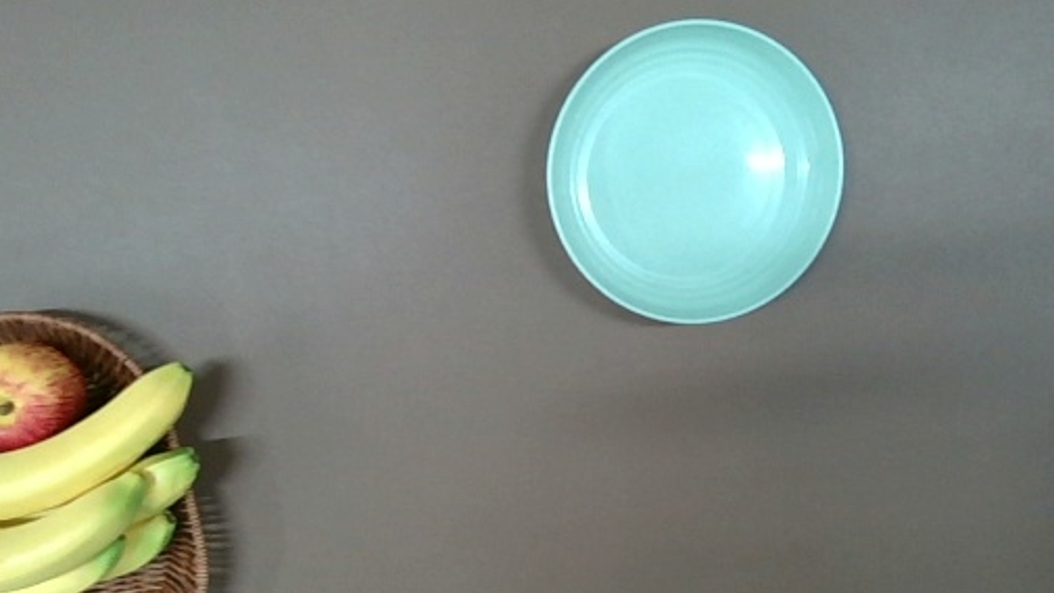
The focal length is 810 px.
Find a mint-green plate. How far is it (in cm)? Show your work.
Location: (696, 145)
Edges: (695, 19), (695, 322)
Size in pixels = 322 - 19 = 303 px
Physical size ≈ 19.9 cm
Depth = focal length · physical size / size in pixels = 810 · 19.9 / 303 = 53.2 cm
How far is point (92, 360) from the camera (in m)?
0.554
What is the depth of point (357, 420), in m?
0.585
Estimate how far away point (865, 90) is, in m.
0.555
